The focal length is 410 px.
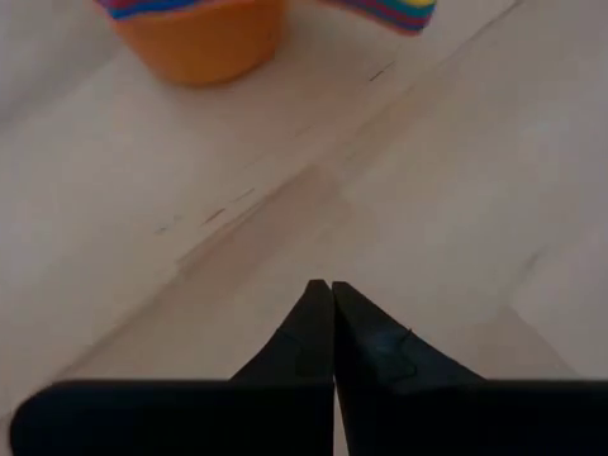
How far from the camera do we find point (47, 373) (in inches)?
6.69

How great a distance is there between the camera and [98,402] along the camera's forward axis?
3.4 centimetres

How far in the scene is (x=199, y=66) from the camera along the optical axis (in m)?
0.180

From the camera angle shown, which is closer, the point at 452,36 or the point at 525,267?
the point at 525,267

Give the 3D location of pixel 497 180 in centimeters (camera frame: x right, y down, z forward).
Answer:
(8.0, -2.0, 17.1)

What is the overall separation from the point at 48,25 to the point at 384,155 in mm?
190

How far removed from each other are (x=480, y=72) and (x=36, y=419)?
0.655ft

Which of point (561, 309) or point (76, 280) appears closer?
point (561, 309)

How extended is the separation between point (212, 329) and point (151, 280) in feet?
0.114

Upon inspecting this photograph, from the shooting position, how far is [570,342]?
153 millimetres

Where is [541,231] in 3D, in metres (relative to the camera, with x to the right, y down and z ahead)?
(0.095, 0.001, 0.164)

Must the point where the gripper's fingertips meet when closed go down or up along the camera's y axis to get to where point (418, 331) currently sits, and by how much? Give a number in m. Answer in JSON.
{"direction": "down", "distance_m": 0.020}

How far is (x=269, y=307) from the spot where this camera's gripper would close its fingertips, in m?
0.063

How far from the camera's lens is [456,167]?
0.570ft

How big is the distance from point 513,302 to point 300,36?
15.2cm

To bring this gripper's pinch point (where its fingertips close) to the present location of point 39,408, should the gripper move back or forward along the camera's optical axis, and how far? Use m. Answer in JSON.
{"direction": "back", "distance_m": 0.075}

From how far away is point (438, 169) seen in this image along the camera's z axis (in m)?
0.174

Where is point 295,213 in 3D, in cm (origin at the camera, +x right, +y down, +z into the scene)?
(-0.4, -0.6, 17.6)

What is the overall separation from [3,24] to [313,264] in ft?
0.703

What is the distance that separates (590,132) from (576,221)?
0.130 ft

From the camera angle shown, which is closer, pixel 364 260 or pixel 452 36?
pixel 364 260

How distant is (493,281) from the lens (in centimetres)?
16.1

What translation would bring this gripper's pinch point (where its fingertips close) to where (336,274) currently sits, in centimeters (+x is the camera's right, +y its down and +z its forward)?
(0.5, -0.1, 5.8)

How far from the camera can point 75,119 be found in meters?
0.199

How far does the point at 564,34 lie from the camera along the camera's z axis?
184 millimetres
